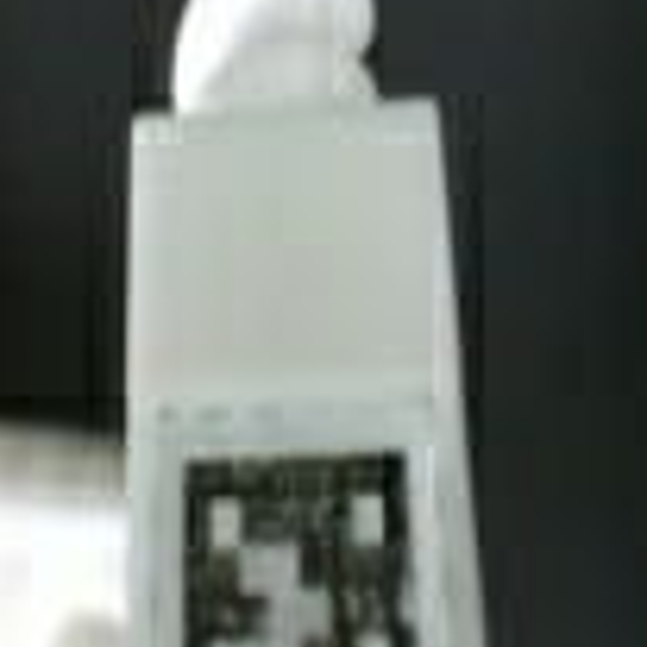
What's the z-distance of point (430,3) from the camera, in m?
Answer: 0.226 m
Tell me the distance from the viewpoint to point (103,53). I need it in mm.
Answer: 215 mm
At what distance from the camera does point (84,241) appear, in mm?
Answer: 215 mm
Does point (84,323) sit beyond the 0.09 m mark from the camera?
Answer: Yes
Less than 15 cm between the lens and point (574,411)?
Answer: No
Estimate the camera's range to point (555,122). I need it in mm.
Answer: 231 mm
